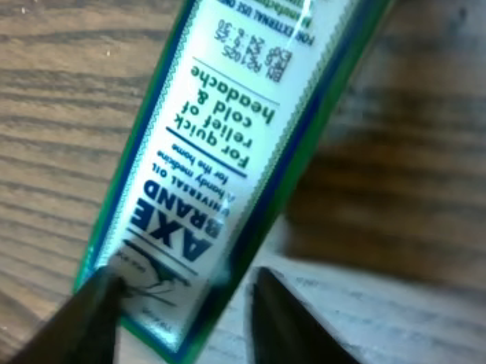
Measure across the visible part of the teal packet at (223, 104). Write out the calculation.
True size ~ 3.0 cm
Opposite edges: (157, 69), (312, 152)
Apparent size = sqrt((312 - 157)**2 + (152 - 69)**2) = 176 px
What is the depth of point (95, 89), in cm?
11.7
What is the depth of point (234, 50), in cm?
7.1
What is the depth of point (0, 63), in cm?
12.8
